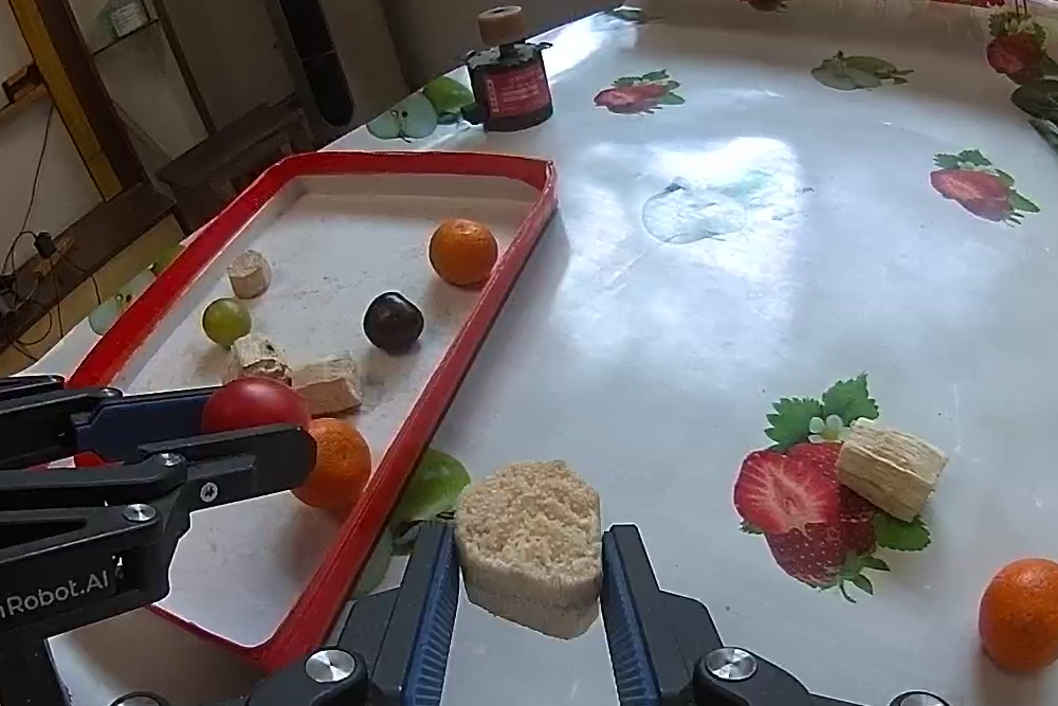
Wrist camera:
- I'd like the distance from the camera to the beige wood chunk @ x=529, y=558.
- 11.5 centimeters.
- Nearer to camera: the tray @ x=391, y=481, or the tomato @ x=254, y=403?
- The tomato.
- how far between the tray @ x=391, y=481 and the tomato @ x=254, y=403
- 6.9 centimeters.
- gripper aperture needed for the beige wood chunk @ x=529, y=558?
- 2.6 centimeters.
